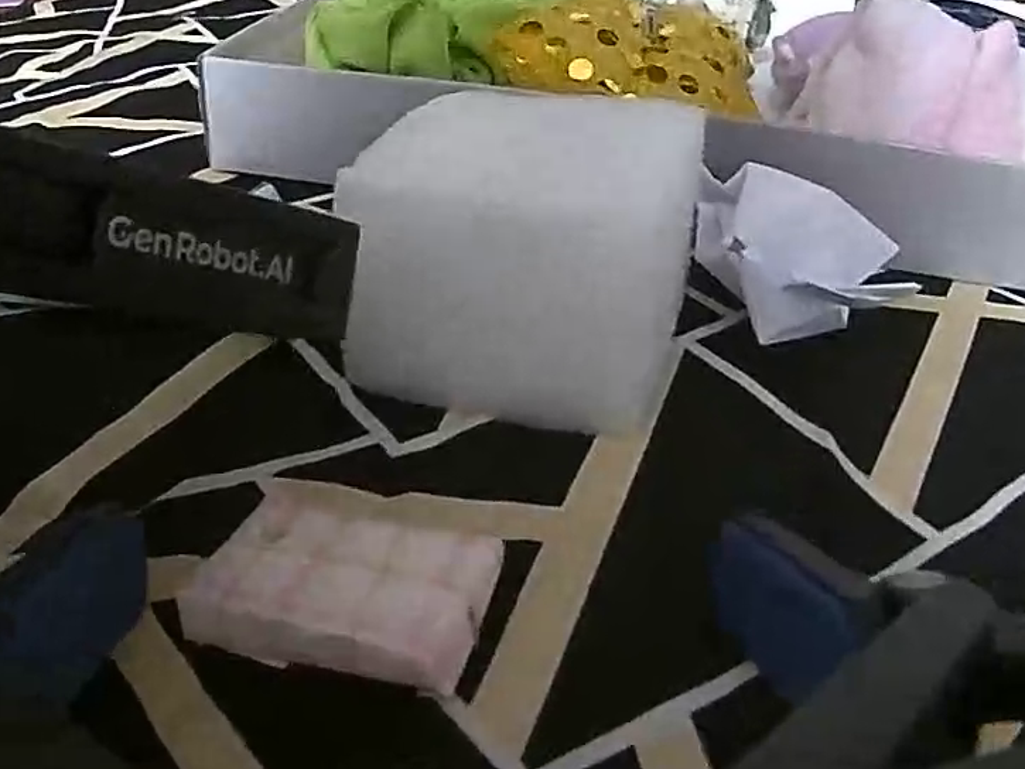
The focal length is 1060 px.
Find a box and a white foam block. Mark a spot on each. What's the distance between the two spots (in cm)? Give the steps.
Box: at (987, 224), depth ≈ 23.1 cm
White foam block: at (523, 249), depth ≈ 18.5 cm
Difference across the image ≈ 11.8 cm
Depth difference = 23.1 − 18.5 = 4.6 cm
Distance = √(difference across the image² + depth difference²) = √(11.8² + 4.6²) = 12.7 cm
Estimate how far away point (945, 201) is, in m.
0.232
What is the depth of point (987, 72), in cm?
22.9
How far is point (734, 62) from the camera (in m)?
0.309
